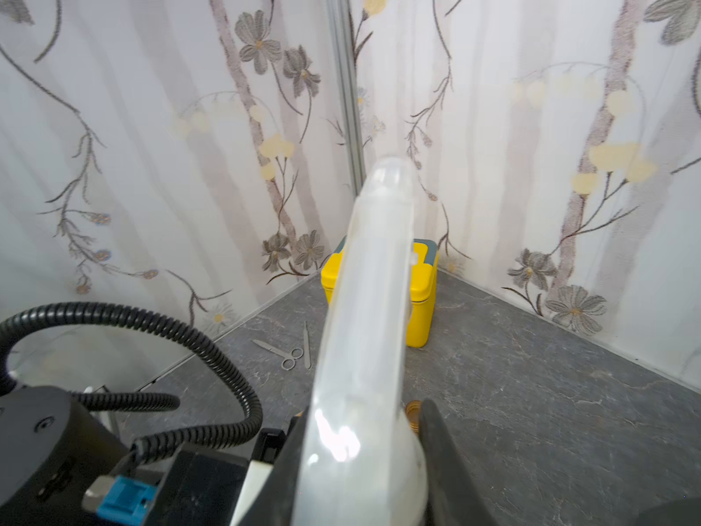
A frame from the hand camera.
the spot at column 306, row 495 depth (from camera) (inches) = 2.6
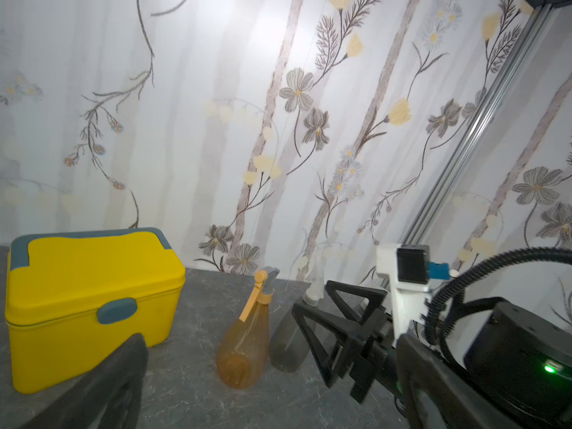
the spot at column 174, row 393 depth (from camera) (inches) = 14.5
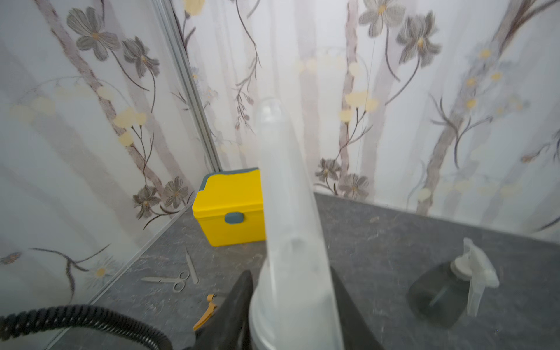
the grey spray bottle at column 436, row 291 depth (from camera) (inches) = 14.6
